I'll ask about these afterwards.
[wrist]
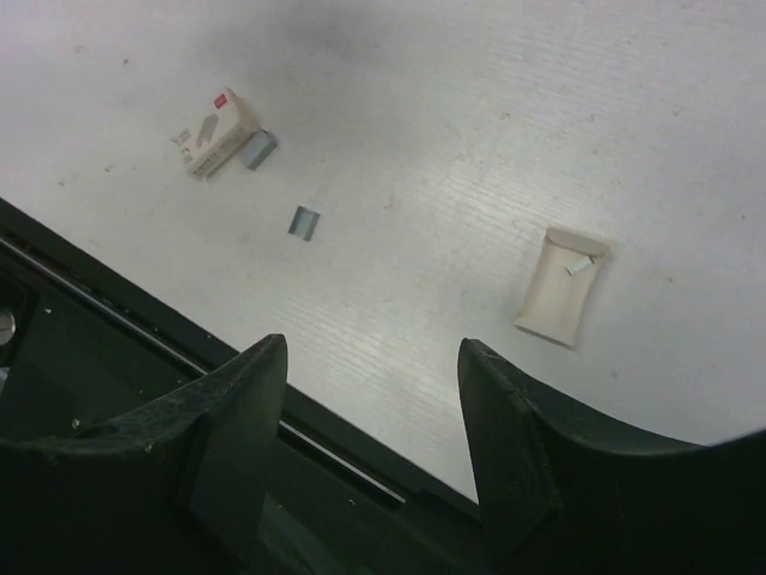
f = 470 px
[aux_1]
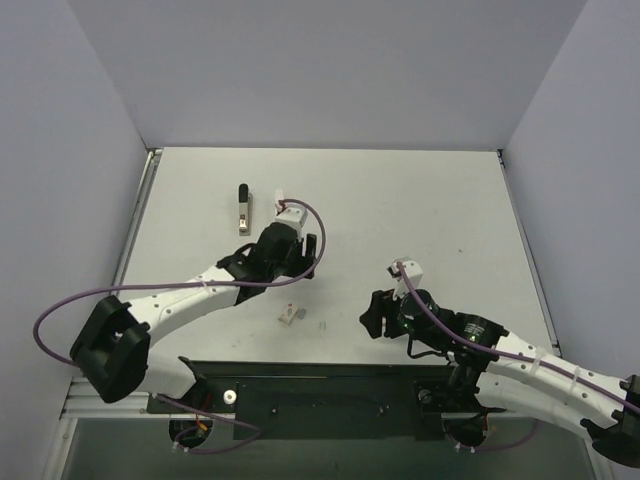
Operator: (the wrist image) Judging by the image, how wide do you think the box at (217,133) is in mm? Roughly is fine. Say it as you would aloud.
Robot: Twenty-eight millimetres
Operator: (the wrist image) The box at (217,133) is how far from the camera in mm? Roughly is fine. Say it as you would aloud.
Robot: Two hundred ninety-four millimetres
